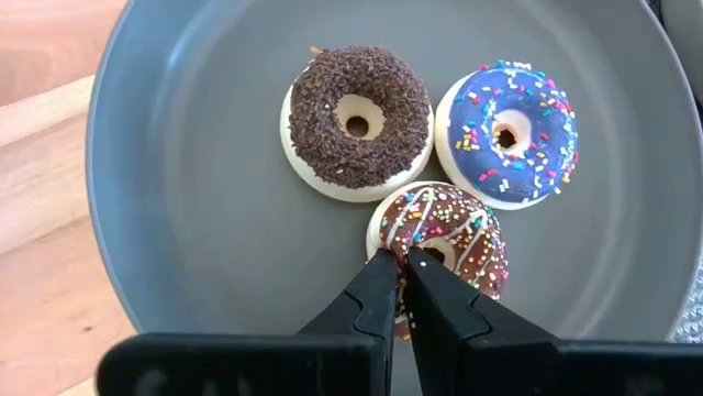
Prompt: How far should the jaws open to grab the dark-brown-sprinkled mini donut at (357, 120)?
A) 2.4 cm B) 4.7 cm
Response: B

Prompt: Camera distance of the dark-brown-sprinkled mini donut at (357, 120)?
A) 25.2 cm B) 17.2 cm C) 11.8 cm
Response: C

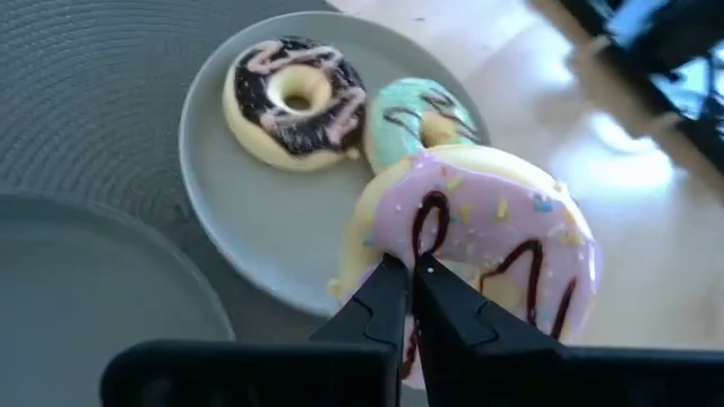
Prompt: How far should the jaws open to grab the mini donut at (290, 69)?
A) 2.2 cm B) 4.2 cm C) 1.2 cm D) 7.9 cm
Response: D

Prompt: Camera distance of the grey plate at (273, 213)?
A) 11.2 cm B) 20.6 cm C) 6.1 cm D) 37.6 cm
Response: B

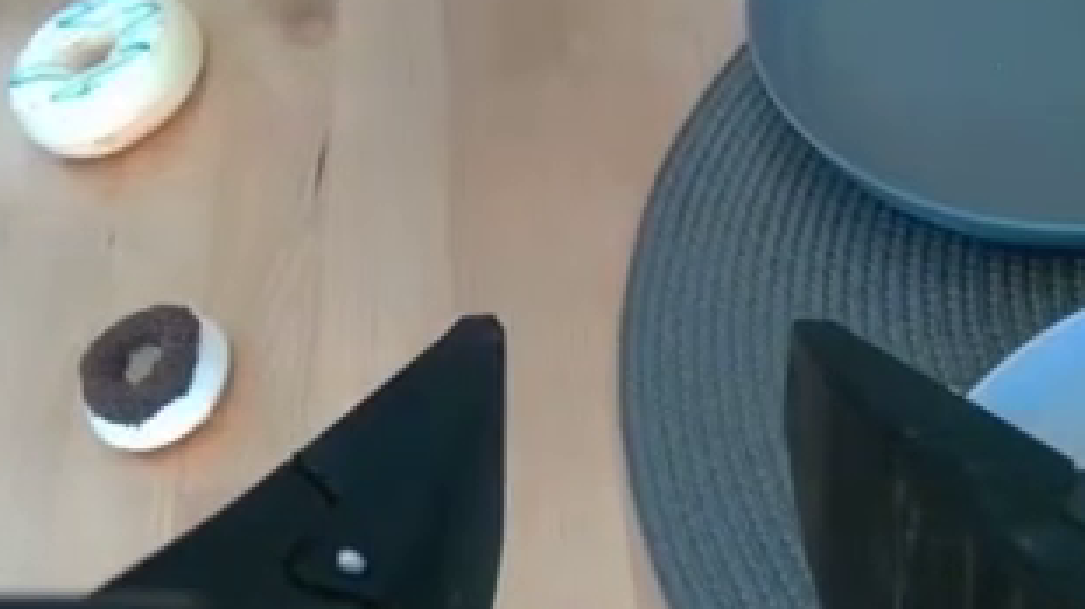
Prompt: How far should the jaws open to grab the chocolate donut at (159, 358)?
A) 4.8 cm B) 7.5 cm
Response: A

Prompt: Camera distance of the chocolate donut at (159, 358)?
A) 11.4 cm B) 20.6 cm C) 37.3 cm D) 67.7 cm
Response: C

